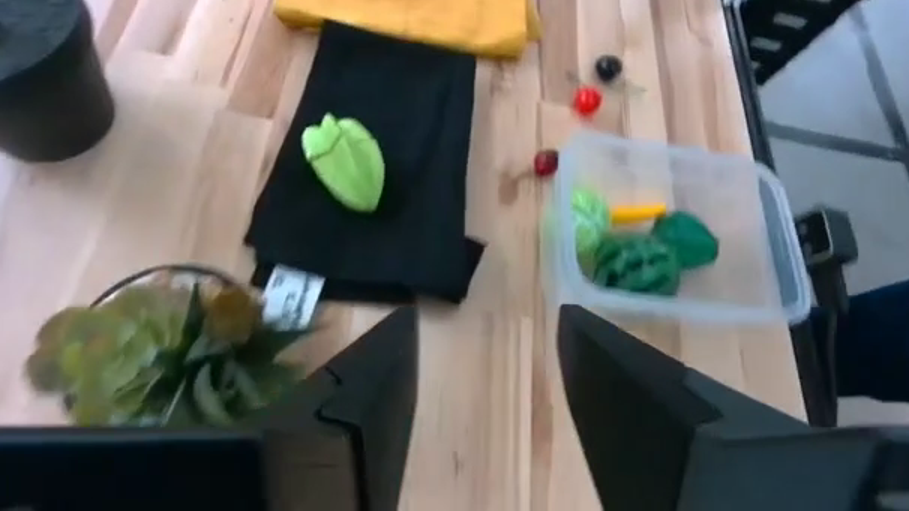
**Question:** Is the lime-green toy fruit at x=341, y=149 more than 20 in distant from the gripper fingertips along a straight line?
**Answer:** No.

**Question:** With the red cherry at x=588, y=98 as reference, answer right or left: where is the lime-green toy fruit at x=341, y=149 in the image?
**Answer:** Left.

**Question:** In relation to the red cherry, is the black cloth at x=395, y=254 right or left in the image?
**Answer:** Left.

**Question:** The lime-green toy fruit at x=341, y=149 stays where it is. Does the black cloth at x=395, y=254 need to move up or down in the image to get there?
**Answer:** Up.

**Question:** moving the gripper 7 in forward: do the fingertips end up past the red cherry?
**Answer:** No.

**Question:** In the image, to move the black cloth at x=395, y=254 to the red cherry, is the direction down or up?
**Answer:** Up.

